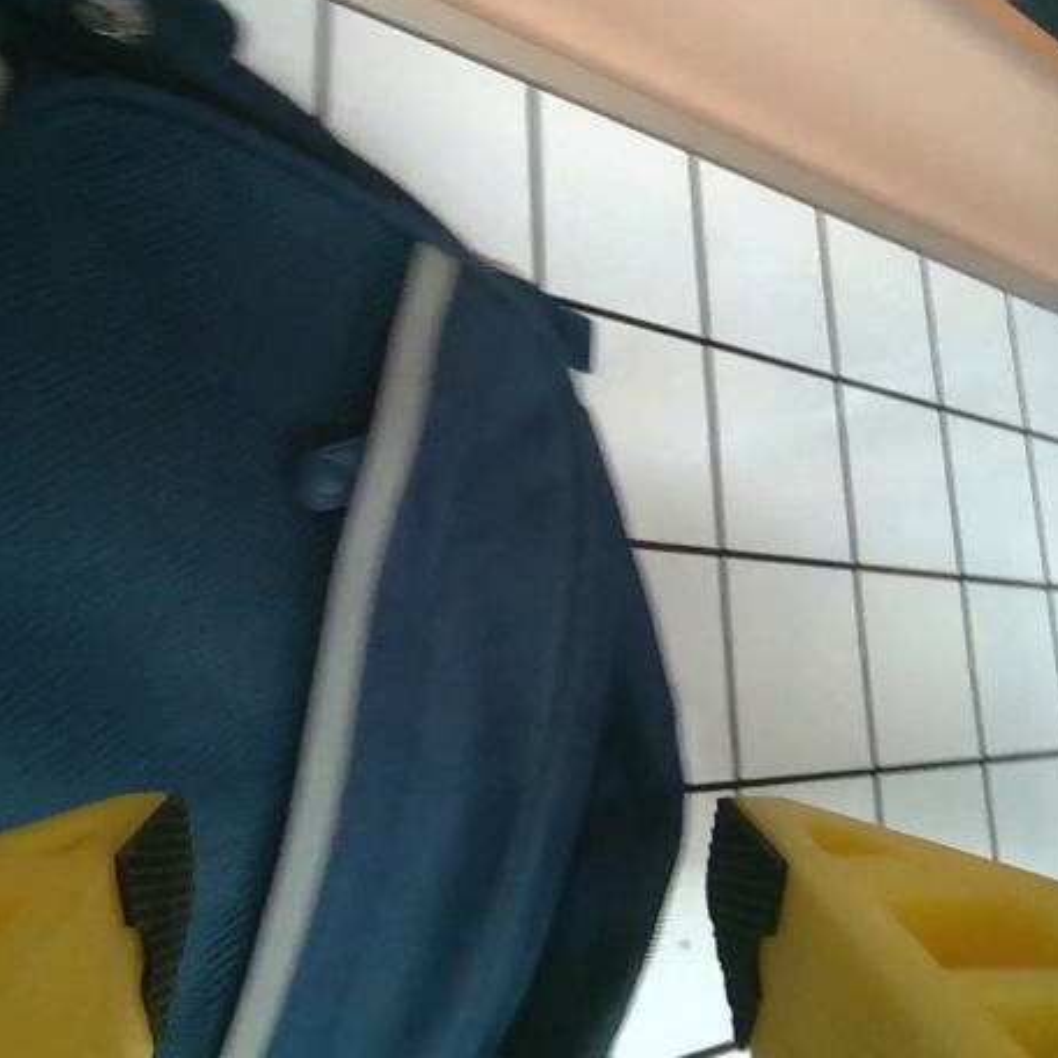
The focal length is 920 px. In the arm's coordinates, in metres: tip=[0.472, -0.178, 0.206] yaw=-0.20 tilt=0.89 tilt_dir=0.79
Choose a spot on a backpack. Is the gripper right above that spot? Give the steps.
Backpack: pixel (117, 525)
Spot straight below the gripper: (50, 775)
Gap right in the picture ≈ -0.007 m (measured in the arm's xy plane; from this camera angle, the point appears right of the landing spot)
Gap up in the picture ≈ 0.055 m
Picture right, in the arm's axes = (cos(yaw), sin(yaw)) = (cos(-0.20), sin(-0.20)) = (0.980, -0.199)
Picture up, in the arm's axes = (-sin(yaw), cos(yaw)) = (0.199, 0.980)
Move = gap right · picture right + gap up · picture up = -0.007 · (0.980, -0.199) + 0.055 · (0.199, 0.980) = (0.004, 0.055) m
Target = tip + move = (0.472, -0.178) + (0.004, 0.055) = (0.476, -0.123) m
Length of the move = √(0.004² + 0.055²) = 0.055 m
Lined up (within 0.02 m)? 0.055 ≥ 0.02, so no
